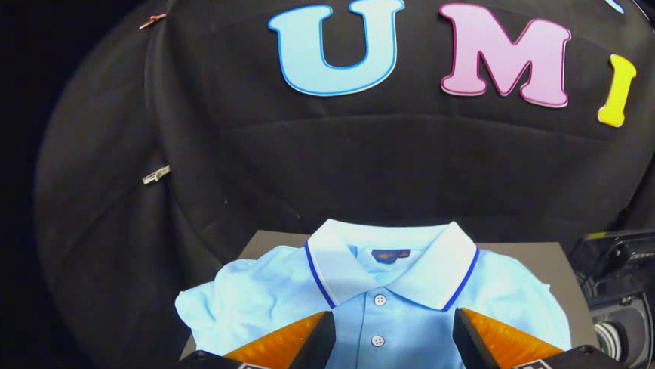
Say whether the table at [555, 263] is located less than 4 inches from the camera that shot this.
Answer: No
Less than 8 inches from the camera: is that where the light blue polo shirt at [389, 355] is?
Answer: Yes
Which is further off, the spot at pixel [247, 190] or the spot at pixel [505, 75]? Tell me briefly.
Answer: The spot at pixel [247, 190] is further away.
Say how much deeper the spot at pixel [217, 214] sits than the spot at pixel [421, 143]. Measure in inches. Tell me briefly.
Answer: Around 13.1 inches deeper.
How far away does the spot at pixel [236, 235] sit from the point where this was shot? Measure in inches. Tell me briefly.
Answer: That's 37.9 inches.
